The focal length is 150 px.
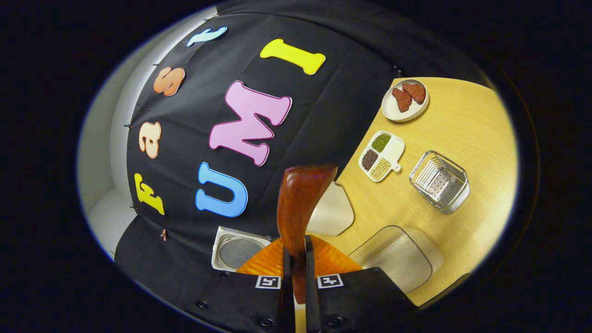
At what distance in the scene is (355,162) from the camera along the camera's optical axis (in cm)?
55.3

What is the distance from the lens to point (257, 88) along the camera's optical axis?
1.715ft

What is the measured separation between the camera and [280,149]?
2.128ft

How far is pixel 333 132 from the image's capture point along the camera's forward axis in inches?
24.62

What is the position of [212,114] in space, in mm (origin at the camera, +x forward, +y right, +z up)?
(557, -382, 286)

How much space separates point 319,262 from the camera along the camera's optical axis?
0.087m

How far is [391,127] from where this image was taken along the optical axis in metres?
0.404

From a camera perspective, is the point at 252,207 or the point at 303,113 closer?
the point at 303,113

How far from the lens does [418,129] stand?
0.945 ft

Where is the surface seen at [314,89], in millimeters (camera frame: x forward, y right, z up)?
(538, 75, 388)

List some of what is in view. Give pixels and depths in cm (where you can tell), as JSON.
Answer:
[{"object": "spoon", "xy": [302, 199], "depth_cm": 8.5}, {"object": "divided seed dish", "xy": [381, 156], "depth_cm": 40.2}, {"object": "white toaster", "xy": [330, 212], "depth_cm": 38.7}, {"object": "metal chopstick holder", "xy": [440, 187]}]

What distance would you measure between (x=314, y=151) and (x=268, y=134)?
218 mm

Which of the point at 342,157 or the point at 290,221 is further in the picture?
the point at 342,157

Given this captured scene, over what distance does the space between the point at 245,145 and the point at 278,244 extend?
0.593 m

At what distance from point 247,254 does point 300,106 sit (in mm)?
709

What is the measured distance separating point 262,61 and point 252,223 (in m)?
0.975

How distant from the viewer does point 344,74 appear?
510 mm

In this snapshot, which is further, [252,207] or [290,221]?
[252,207]
